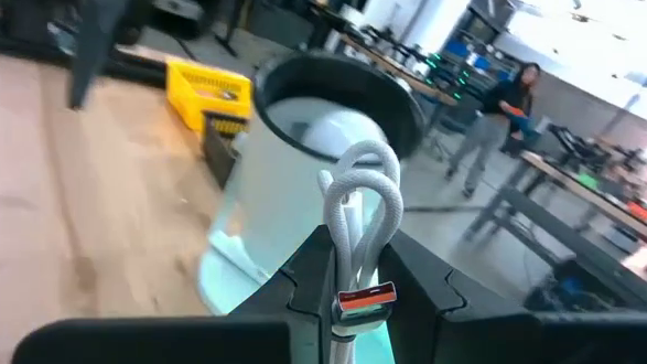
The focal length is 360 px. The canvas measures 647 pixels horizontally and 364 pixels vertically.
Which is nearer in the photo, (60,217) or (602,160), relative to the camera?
(60,217)

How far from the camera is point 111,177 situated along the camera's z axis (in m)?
0.35

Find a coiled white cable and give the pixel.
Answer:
[360, 202]

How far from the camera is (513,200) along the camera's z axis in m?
2.60

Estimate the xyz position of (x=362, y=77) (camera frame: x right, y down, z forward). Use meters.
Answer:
(0.027, -0.073, 0.253)

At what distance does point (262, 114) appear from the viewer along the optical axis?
0.19 metres

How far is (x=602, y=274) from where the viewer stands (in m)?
2.09

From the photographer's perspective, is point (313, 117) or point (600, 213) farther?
point (600, 213)

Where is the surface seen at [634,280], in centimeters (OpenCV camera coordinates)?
(178.4, 56.6, 201.6)

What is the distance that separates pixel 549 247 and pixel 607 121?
2176 millimetres

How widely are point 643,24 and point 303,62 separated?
16.513 feet

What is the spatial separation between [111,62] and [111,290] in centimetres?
39.0

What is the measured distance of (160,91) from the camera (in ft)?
1.83

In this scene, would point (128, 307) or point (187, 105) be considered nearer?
point (128, 307)

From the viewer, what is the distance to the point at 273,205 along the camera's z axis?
223mm

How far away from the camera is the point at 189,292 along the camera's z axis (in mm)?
279

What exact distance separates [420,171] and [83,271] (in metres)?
3.45

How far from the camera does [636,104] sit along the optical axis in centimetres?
373.7
